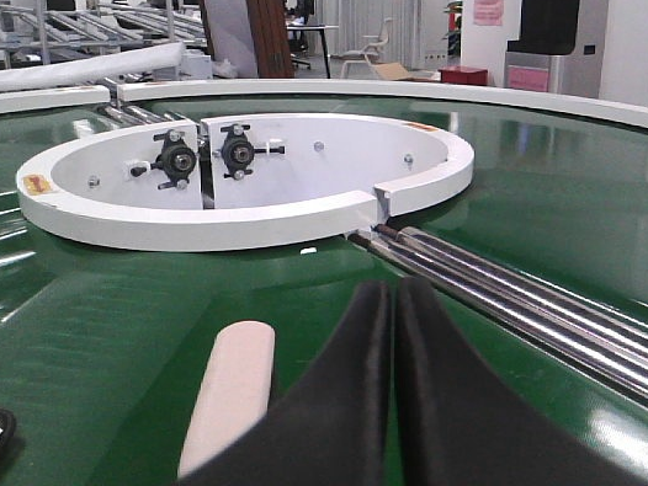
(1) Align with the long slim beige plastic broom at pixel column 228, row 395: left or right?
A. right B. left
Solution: B
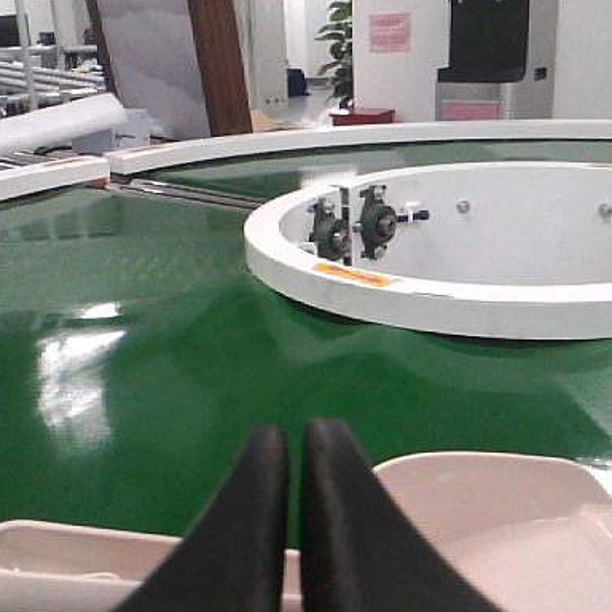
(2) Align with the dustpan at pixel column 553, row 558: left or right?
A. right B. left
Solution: A
